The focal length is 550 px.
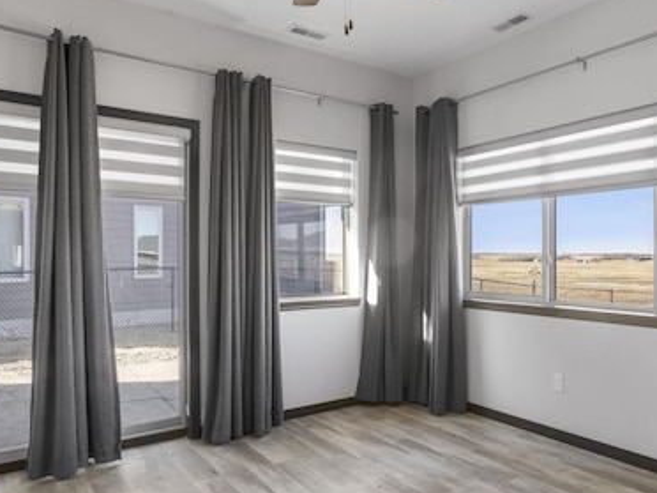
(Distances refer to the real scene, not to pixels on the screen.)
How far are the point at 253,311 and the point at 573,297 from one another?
2.22 metres

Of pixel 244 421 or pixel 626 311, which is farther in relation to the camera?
pixel 244 421

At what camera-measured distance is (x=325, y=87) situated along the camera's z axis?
4.48m

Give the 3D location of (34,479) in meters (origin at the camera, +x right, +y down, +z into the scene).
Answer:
(-1.61, 1.29, 3.19)

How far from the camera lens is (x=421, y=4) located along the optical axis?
3519mm

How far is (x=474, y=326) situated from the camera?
4.26 meters

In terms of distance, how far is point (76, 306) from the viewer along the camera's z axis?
3.26m

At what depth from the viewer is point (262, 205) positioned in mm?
3975

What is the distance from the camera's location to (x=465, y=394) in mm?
4278

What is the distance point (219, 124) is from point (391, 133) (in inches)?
61.0

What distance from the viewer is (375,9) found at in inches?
142

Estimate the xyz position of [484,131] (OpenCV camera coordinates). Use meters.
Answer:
(1.23, -0.90, 4.18)

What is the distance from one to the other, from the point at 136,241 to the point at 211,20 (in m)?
1.63

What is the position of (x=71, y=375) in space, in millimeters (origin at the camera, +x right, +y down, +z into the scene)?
(-1423, 719, 3200)

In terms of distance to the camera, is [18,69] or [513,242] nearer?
[18,69]

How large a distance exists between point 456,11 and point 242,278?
2337 millimetres

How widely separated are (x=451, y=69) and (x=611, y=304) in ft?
7.61

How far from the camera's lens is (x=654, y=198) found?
315 centimetres

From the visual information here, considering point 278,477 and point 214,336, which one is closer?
point 278,477

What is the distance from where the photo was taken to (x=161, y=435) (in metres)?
3.78

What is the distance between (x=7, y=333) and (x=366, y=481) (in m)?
2.41
